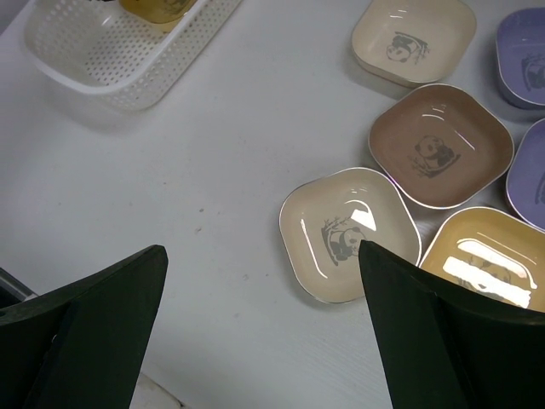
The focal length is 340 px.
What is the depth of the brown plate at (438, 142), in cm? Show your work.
Physical size ≈ 14.2 cm
Edges: (404, 98), (478, 191)
Size in pixels = √((478 - 404)² + (191 - 98)²) = 119 px
Depth = focal length · physical size / size in pixels = 340 · 14.2 / 119 = 40.6 cm
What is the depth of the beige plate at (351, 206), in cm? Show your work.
Physical size ≈ 14.8 cm
Edges: (289, 258), (406, 209)
Size in pixels = √((406 - 289)² + (258 - 209)²) = 127 px
Depth = focal length · physical size / size in pixels = 340 · 14.8 / 127 = 39.6 cm
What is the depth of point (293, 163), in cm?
44.7
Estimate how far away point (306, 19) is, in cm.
51.2
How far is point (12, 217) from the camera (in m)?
0.49
